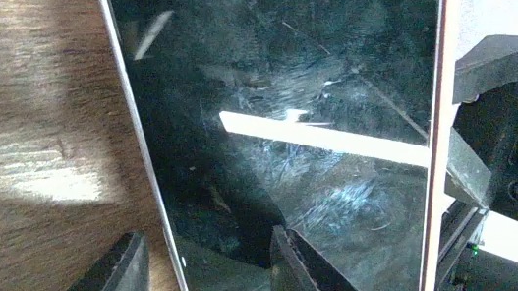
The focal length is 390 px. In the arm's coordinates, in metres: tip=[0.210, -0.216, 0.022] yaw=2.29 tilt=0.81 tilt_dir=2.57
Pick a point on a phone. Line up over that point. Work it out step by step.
Phone: at (278, 7)
Going straight down, the gripper lands at: (203, 250)
Error right in the image ≈ 0.010 m
Error up in the image ≈ 0.058 m
Image right, in the arm's axes = (cos(yaw), sin(yaw)) = (cos(2.29), sin(2.29)) = (-0.659, 0.752)
Image up, in the arm's axes = (-sin(yaw), cos(yaw)) = (-0.752, -0.659)
Move = error right × image right + error up × image up = 0.010 × (-0.659, 0.752) + 0.058 × (-0.752, -0.659) = (-0.050, -0.031) m
New position = tip + move = (0.210, -0.216) + (-0.050, -0.031) = (0.160, -0.247) m
Length of the move = √((-0.050)² + (-0.031)²) = 0.059 m
Lined up to begin with (within 0.02 m)? 0.059 ≥ 0.02, so no
